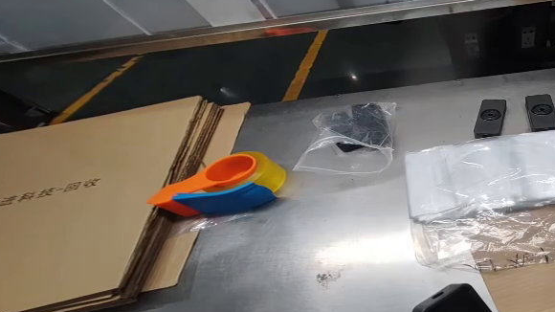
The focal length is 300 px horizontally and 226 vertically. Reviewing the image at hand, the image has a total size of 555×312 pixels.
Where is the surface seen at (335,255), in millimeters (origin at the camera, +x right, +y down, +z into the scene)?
(59, 181, 448)

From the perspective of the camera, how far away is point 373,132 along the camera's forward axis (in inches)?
20.79

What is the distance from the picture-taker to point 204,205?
0.620m

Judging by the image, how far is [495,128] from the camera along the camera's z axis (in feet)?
1.462

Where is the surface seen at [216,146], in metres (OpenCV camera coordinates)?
(-0.106, -0.021, 0.811)

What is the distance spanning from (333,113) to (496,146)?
34.3 cm

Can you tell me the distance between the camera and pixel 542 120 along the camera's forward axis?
39.5 cm

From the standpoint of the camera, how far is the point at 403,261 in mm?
381

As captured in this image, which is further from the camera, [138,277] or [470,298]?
[138,277]

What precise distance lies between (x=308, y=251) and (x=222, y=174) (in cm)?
23.1

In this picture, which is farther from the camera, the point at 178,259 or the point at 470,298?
the point at 178,259

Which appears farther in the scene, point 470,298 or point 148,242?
point 148,242

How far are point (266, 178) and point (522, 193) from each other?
0.413m

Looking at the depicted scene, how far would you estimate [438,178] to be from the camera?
1.367 ft

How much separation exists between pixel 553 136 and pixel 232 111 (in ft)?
2.285

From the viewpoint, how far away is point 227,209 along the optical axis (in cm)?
61.4

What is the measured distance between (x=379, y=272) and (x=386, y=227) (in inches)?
3.46

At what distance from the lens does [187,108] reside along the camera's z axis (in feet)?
2.918

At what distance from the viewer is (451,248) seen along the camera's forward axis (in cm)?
34.7

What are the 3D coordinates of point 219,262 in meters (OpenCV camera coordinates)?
(-0.082, 0.208, 0.552)

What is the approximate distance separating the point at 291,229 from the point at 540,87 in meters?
0.566
